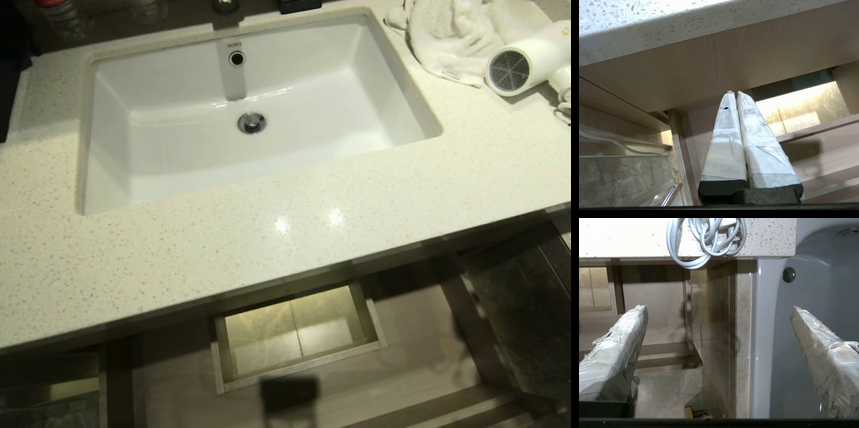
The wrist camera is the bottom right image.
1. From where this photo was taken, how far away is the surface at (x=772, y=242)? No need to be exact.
About 27 centimeters.
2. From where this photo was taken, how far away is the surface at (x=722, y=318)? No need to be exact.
About 69 centimeters.
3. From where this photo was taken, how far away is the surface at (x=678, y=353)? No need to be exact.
About 77 centimeters.
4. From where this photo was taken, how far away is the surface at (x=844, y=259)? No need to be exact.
About 87 centimeters.
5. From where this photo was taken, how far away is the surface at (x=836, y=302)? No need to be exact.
About 95 centimeters.
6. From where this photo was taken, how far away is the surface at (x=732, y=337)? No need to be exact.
About 62 centimeters.
